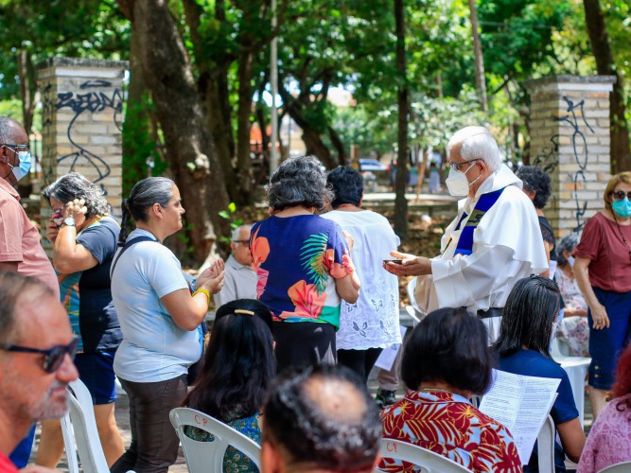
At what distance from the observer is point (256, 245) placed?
4572mm

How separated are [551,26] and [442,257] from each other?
827 inches

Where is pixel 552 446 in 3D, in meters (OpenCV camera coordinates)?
(0.90, 0.80, 3.53)

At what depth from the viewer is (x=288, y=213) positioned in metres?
4.53

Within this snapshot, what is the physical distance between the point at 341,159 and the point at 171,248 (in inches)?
542

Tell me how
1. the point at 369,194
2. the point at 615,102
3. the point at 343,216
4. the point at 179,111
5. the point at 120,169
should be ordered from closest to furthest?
the point at 343,216
the point at 120,169
the point at 179,111
the point at 615,102
the point at 369,194

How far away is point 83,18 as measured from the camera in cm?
1681

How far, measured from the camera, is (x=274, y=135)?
18.5m

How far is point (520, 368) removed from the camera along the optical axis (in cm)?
363

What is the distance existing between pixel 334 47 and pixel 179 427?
15.5 meters

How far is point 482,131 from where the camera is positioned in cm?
482

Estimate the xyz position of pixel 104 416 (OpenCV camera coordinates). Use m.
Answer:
(-1.07, 0.91, 4.70)

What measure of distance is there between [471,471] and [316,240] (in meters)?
1.93

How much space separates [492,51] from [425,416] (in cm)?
2202

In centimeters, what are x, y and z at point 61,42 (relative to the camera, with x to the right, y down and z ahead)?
(-470, -359, 1712)

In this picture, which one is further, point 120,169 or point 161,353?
point 120,169

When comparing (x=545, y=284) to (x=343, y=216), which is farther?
(x=343, y=216)

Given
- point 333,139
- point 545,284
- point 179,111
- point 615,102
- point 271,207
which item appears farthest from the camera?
point 333,139

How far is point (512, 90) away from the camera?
34933 mm

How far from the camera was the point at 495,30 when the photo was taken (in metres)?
25.7

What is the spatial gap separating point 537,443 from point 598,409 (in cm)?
282

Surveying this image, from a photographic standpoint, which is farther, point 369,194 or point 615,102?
point 369,194

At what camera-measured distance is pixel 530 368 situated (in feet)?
11.8
